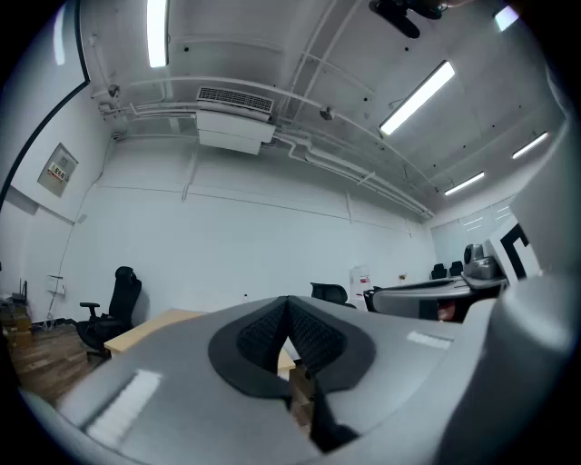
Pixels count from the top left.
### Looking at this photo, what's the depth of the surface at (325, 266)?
1943 mm

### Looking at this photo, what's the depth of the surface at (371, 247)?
2457 mm

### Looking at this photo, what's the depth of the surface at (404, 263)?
2808 mm

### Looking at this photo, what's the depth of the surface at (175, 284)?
1194 mm

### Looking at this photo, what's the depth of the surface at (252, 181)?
1944 mm

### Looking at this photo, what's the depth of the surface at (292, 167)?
2322 mm

